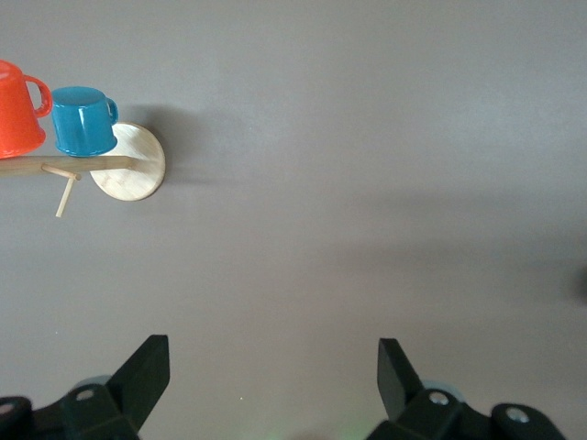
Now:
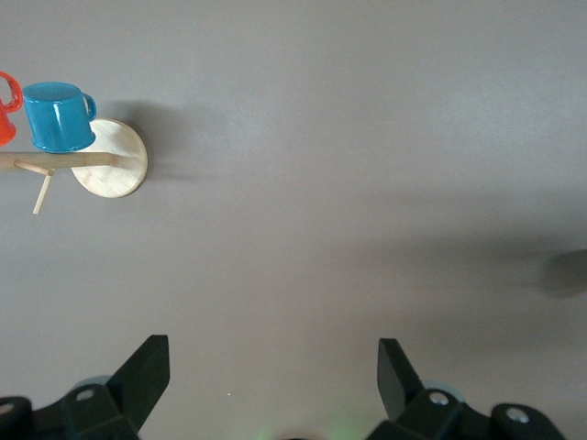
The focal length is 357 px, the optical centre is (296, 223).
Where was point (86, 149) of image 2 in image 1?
[107, 153]
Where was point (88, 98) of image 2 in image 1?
[110, 102]
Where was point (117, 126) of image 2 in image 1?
[136, 130]
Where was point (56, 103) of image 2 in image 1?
[81, 107]
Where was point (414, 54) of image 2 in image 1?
[432, 62]
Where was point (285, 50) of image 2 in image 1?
[304, 57]
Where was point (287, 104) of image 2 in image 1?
[305, 110]
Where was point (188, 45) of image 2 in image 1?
[208, 51]
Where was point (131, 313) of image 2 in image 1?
[146, 316]
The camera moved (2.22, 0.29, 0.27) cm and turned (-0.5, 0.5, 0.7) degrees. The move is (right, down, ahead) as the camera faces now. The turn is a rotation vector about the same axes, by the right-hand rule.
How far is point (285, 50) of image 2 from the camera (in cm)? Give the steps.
In image 1: (304, 57)
Lens distortion: small
With the camera's turn undone = (304, 57) rotated by (0.5, -0.5, -0.7) degrees = (299, 53)
Disparity in x = 299 - 285 = 14 px
Pixels from centre = 299 - 296 = 3 px
Depth = (focal length · move right - pixels from centre · move ahead) / disparity = (357 · 2.22 - 3 · 0.27) / 14 = (792.54 - 0.81) / 14 = 791.73 / 14 = 56.6 cm
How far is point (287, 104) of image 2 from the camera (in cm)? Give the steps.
In image 1: (305, 110)
Lens distortion: small
With the camera's turn undone = (305, 110) rotated by (0.5, -0.5, -0.7) degrees = (301, 106)
Disparity in x = 301 - 287 = 14 px
Pixels from centre = 301 - 296 = 5 px
Depth = (focal length · move right - pixels from centre · move ahead) / disparity = (357 · 2.22 - 5 · 0.27) / 14 = (792.54 - 1.35) / 14 = 791.19 / 14 = 56.5 cm
